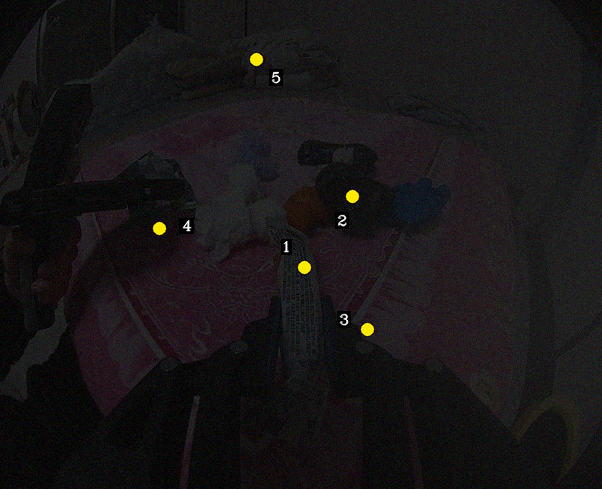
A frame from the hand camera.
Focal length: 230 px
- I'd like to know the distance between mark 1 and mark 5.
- ~171.5 centimetres
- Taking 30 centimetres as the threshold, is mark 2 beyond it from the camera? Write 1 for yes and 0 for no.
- 0
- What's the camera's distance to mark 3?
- ~15.2 centimetres
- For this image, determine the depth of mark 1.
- ~13.1 centimetres
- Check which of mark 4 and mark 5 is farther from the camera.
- Mark 5
